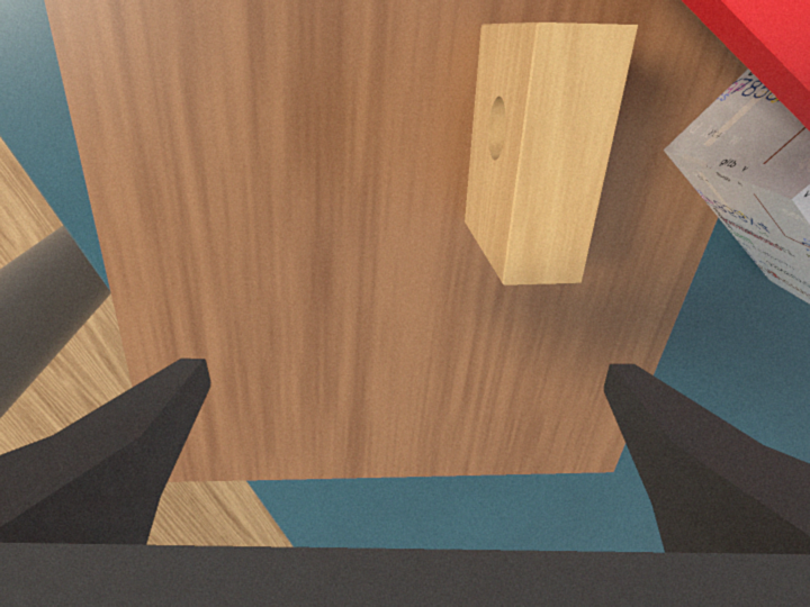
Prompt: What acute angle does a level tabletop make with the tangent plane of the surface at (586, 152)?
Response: 0°

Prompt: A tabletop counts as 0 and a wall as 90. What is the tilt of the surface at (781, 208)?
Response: 90°

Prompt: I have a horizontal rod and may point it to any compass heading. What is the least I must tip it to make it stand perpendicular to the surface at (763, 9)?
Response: 70°

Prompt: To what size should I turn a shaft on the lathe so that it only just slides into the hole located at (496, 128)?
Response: 1.8 cm

